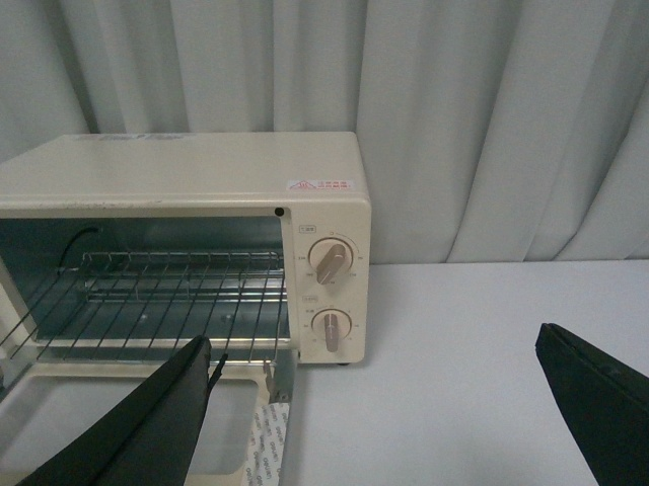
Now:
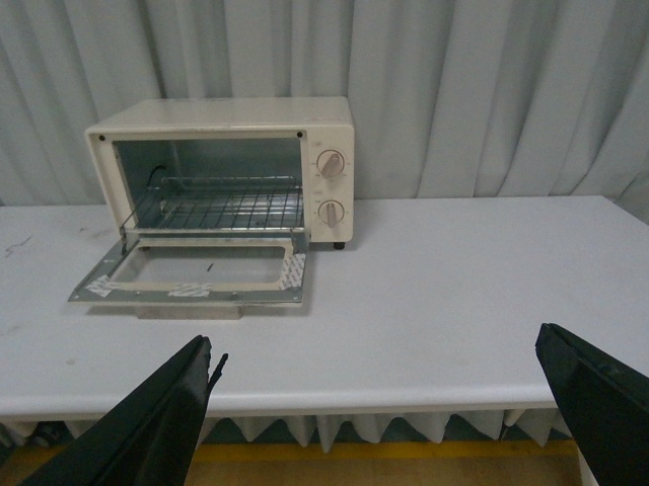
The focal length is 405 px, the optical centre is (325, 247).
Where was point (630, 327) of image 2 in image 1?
[632, 329]
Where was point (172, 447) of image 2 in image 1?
on the gripper
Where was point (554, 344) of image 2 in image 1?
on the gripper
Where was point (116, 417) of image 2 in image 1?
on the gripper
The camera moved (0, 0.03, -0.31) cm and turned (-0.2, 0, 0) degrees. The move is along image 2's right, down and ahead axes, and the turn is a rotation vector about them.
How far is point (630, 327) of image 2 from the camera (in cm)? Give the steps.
Same point in image 1: (632, 329)
Lens distortion: small
Corrected for the turn = (632, 329) rotated by (0.2, 0, 0) degrees = (632, 328)
Parallax in x = 632 - 630 = 2 px, too small to triangulate
Depth by eye ≈ 48.7 cm
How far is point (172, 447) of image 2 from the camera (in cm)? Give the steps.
Same point in image 1: it moves with the camera, so can't triangulate
Depth by eye ≈ 8.0 cm
